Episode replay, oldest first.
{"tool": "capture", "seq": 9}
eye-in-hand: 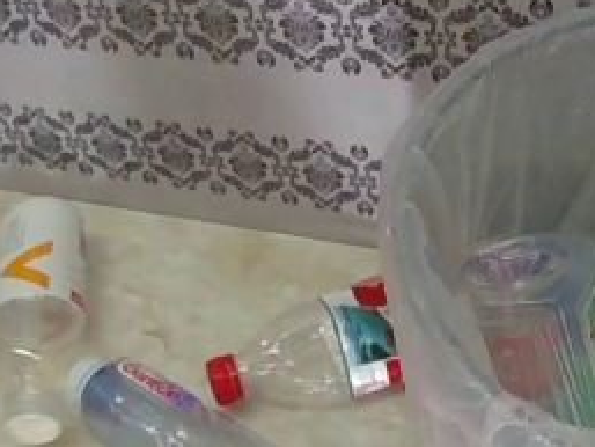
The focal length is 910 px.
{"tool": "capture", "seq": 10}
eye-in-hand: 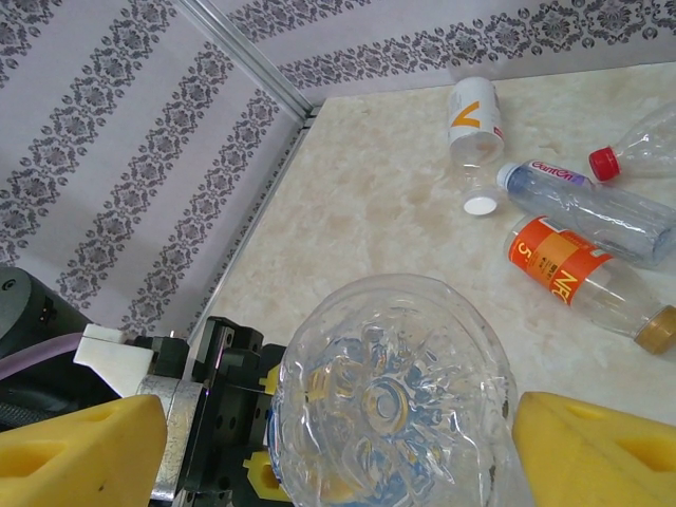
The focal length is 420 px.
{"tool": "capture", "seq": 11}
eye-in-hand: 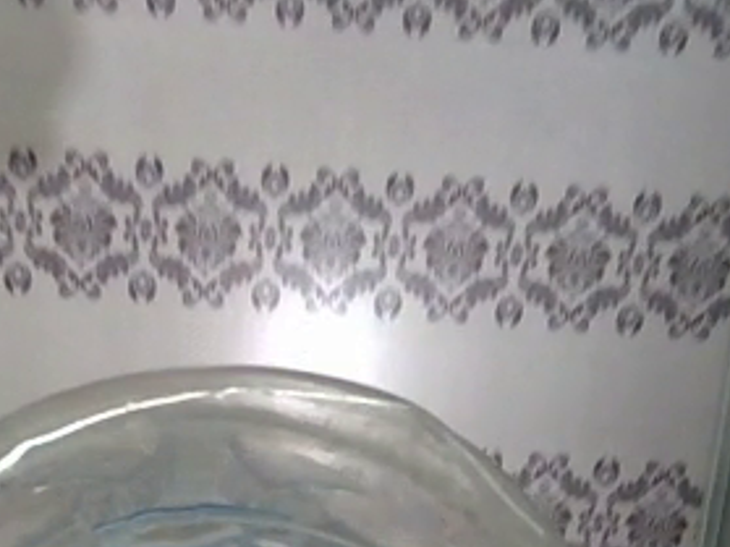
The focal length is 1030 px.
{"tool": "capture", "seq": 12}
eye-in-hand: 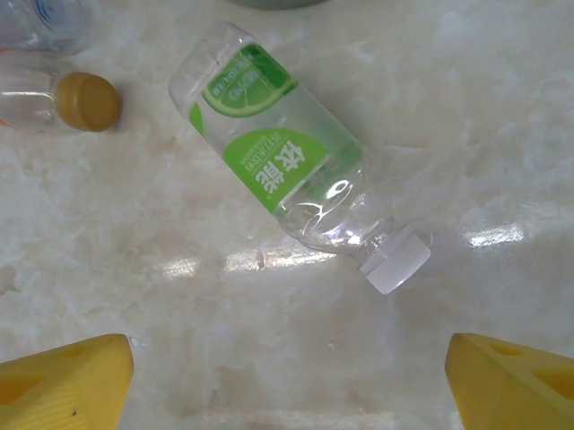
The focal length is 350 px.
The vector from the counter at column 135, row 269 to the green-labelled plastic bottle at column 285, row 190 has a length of 16.2 centimetres.
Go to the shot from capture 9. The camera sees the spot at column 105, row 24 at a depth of 62.9 centimetres.
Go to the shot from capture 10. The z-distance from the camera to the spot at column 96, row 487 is 6.9 centimetres.
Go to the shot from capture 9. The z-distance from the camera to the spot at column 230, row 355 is 61.6 centimetres.
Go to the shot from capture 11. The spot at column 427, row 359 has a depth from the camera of 51.9 centimetres.
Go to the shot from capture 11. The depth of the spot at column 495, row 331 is 52.3 centimetres.
